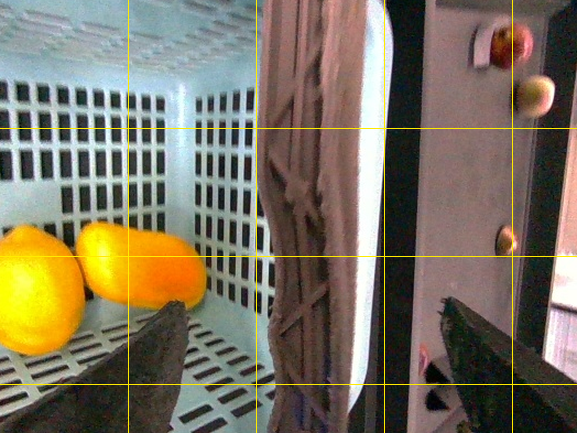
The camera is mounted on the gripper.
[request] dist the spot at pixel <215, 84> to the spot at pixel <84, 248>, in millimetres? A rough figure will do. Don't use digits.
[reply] one hundred sixty-four millimetres
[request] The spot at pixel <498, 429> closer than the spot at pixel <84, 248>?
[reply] yes
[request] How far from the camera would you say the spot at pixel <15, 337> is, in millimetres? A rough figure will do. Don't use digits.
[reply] two hundred seventy-six millimetres
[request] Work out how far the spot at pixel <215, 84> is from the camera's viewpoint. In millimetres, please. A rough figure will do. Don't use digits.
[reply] three hundred fifty-five millimetres
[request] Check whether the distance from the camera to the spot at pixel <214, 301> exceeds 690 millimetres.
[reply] no
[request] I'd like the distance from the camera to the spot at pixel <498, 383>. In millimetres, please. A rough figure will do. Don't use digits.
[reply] eighty millimetres
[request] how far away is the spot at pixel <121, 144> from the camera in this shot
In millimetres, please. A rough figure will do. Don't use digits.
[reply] three hundred fifty-one millimetres
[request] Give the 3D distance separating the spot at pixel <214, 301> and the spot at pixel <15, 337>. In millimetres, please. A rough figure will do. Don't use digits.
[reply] one hundred sixty millimetres
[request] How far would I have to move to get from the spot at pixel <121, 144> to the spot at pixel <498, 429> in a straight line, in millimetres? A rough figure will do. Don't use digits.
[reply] three hundred thirty-six millimetres
